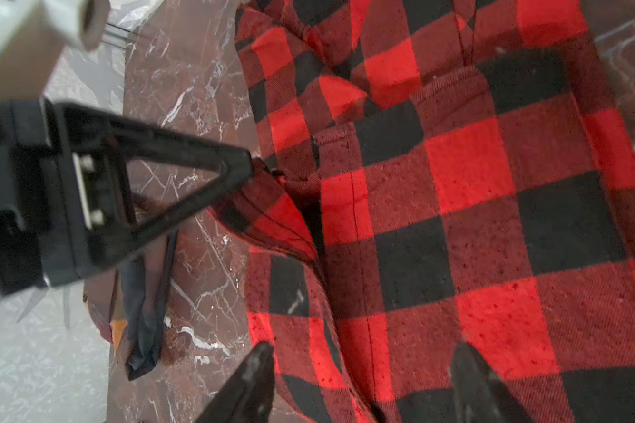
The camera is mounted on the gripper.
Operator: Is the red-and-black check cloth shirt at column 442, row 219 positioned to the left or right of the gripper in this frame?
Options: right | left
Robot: right
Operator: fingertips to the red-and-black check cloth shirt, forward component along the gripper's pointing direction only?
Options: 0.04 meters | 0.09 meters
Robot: 0.09 meters
